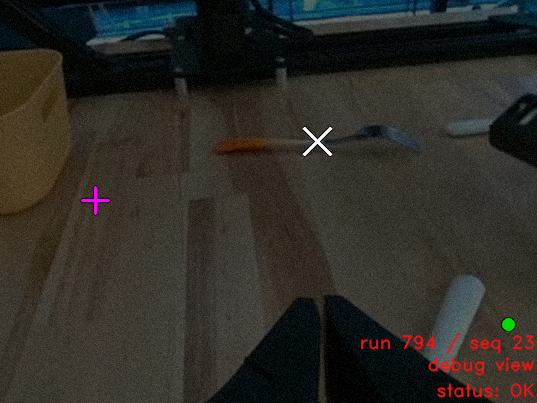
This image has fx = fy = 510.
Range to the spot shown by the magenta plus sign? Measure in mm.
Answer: The distance between the lens and the spot shown by the magenta plus sign is 386 mm.
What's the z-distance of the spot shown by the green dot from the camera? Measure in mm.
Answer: The spot shown by the green dot lies at roughly 268 mm from the camera.
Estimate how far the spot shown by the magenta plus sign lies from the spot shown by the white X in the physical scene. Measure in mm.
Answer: The segment joining the spot shown by the white X and the spot shown by the magenta plus sign has a length of 187 mm.
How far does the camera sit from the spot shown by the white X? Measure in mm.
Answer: In camera coordinates, the spot shown by the white X has a depth of 435 mm.
